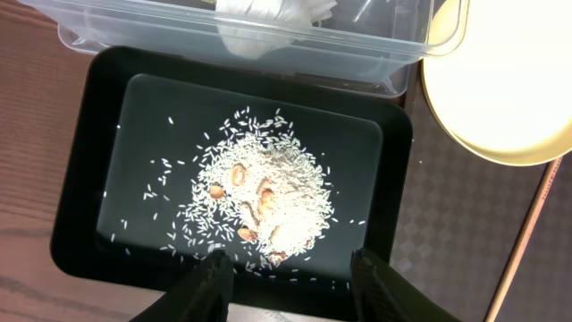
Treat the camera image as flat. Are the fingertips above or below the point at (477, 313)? Above
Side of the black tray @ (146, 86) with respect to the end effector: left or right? left
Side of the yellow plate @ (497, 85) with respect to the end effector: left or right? right
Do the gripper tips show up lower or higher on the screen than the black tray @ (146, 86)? Lower
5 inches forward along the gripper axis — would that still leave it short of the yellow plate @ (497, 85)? Yes
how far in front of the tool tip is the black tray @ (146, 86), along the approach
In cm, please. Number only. 20.0
